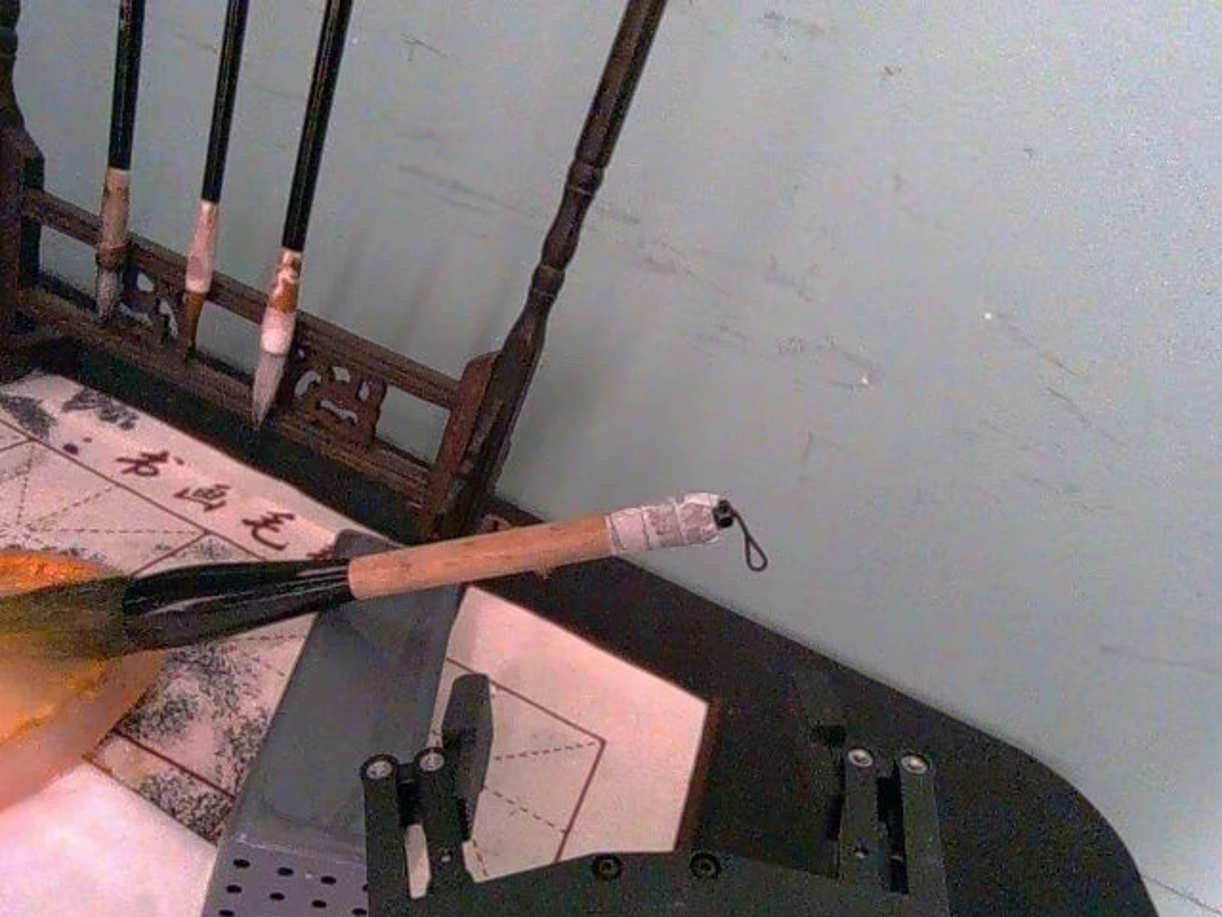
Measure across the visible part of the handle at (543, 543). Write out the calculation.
True size: about 11.0 cm
Edges: (350, 576), (714, 515)
Size in pixels = sqrt((714 - 350)^2 + (576 - 515)^2) = 369 px
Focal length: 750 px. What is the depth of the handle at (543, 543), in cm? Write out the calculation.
Distance from the camera = focal length * true size / size in pixels = 750 * 11.0 / 369 = 22.4 cm
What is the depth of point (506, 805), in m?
0.273
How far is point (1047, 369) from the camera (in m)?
0.357
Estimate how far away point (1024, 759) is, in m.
0.410
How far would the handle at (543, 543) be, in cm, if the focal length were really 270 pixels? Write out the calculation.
Distance from the camera = focal length * true size / size in pixels = 270 * 11.0 / 369 = 8.0 cm
